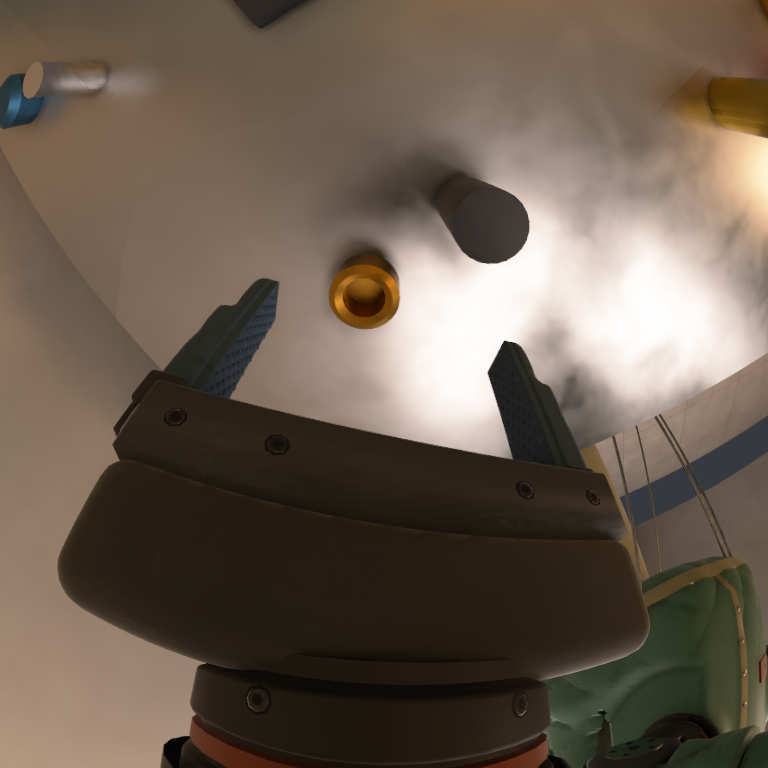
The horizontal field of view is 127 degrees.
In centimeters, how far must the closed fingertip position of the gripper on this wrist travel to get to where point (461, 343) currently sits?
9.0

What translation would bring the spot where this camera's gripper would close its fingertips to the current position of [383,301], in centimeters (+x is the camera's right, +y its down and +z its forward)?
(-0.3, -2.3, 4.6)

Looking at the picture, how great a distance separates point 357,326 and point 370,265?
3.8 cm

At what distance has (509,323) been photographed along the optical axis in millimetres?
215

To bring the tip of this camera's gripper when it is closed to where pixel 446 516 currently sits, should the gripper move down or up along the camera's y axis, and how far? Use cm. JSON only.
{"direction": "down", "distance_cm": 4.8}

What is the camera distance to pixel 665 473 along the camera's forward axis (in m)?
1.808

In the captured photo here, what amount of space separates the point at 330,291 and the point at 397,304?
3.8 cm

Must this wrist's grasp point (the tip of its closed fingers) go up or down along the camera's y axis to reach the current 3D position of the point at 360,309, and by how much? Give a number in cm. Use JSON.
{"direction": "up", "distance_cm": 2.0}

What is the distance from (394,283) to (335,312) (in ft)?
0.124

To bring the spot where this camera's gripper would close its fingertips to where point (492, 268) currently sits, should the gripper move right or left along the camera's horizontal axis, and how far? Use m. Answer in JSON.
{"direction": "right", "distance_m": 0.062}

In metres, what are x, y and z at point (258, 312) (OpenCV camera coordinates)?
(-0.046, -0.026, 0.118)

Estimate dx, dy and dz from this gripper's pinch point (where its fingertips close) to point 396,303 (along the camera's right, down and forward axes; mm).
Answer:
(4, -20, 37)

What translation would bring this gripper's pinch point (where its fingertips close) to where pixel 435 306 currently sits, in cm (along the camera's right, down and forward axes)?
(2.9, -2.4, 6.0)

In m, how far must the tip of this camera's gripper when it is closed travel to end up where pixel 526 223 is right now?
0.074

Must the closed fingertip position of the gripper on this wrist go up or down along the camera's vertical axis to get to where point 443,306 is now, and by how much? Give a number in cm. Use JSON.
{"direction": "up", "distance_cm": 2.4}

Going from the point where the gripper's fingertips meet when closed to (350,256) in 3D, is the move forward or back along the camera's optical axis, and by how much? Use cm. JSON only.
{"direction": "forward", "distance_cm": 4.1}

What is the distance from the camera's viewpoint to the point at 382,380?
9.79 inches

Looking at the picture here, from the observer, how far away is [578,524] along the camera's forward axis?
2.42 inches

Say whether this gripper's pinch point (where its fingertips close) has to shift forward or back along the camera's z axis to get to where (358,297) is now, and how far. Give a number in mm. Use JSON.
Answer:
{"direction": "forward", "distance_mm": 56}

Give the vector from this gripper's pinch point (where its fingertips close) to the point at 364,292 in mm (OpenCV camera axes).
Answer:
(-15, -31, 54)
